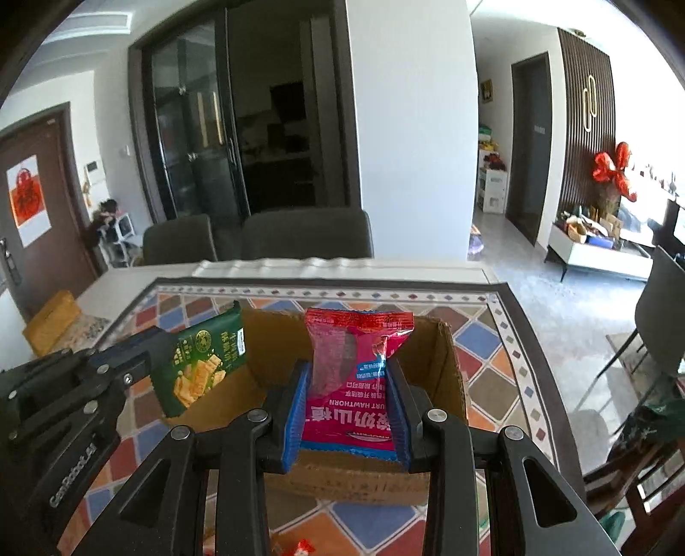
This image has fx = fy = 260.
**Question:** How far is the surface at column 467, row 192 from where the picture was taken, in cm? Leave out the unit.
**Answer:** 116.0

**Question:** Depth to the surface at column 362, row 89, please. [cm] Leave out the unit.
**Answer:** 93.5

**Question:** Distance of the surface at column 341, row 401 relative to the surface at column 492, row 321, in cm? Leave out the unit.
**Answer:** 41.6

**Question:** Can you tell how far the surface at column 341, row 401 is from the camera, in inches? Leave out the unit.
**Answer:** 4.1

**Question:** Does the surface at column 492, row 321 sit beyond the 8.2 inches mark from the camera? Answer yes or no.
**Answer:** yes

